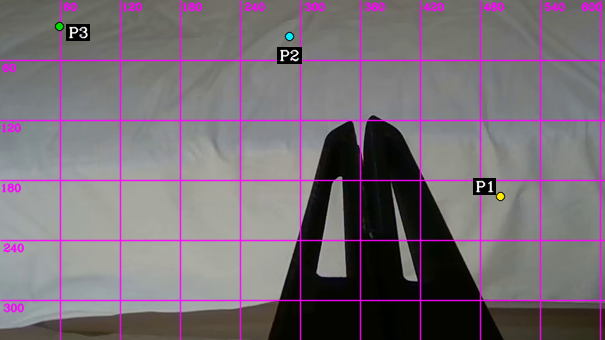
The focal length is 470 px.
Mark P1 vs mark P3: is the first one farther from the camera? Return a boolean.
False
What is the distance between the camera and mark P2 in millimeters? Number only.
453
